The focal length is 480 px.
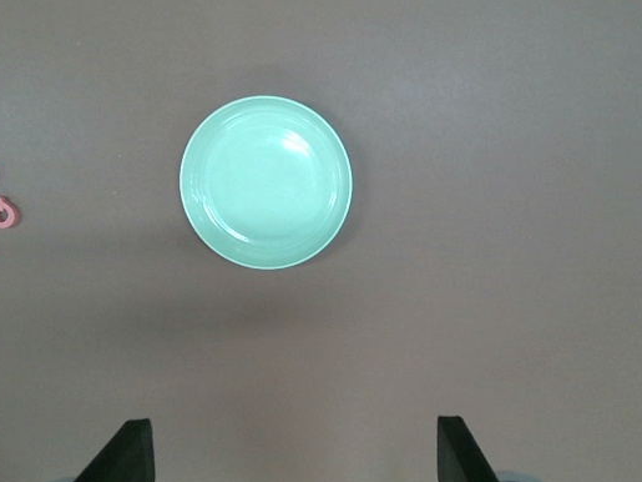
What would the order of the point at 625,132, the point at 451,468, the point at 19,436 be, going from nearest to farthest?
the point at 451,468 < the point at 625,132 < the point at 19,436

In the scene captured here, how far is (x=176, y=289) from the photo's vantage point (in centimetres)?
60.8

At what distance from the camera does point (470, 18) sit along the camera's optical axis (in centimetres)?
54.4

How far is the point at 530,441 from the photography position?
634 mm

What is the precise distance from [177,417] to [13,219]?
325mm

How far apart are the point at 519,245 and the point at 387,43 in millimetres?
287

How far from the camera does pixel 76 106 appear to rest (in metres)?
0.57

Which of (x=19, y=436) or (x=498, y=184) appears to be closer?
(x=498, y=184)

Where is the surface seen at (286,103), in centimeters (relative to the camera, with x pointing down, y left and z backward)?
(-15.5, 3.9, -54.6)

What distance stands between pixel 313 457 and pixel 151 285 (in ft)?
1.03

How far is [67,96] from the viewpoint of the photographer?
0.57 metres

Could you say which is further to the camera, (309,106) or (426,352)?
(426,352)

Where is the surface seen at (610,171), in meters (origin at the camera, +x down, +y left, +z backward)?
(-0.083, -0.346, -0.569)

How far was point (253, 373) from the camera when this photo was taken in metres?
0.63

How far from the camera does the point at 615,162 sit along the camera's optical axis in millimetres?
567

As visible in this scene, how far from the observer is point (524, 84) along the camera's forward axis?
21.82 inches

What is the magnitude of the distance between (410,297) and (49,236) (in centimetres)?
45.7

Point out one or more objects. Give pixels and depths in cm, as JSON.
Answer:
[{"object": "mint plate", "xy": [266, 182], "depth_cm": 57.9}]
